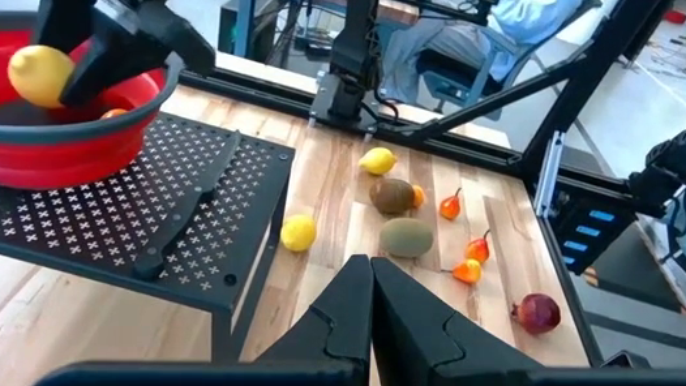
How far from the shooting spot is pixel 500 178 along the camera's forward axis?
0.804 m

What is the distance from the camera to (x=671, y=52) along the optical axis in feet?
13.802

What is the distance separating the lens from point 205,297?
0.947 feet

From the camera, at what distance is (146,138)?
410mm

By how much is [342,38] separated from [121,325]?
21.08 inches

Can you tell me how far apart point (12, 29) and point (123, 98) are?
0.355ft

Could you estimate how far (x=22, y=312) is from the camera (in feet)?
1.247

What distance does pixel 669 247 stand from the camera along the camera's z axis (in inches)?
90.55

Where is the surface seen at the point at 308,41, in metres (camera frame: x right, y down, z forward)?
(-0.214, -0.923, 2.602)

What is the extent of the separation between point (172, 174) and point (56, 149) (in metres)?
0.110

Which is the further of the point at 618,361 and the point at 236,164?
the point at 618,361

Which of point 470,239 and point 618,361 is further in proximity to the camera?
point 470,239

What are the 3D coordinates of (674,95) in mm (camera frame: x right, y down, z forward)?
(2873, -840, 3756)

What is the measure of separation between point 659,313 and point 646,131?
1.808 meters

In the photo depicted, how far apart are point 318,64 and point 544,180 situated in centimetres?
204.0

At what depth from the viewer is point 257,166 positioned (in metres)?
0.421

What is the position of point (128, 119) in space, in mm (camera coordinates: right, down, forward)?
(-151, -52, 294)

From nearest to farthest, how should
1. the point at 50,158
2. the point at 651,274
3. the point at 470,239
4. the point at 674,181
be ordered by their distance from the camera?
the point at 50,158
the point at 470,239
the point at 674,181
the point at 651,274

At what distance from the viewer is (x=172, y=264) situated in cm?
30.3

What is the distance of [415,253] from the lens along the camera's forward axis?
555 mm

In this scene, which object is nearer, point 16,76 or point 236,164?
point 16,76

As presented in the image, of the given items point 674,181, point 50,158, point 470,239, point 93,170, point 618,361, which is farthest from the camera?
point 674,181

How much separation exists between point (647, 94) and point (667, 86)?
1.006 ft
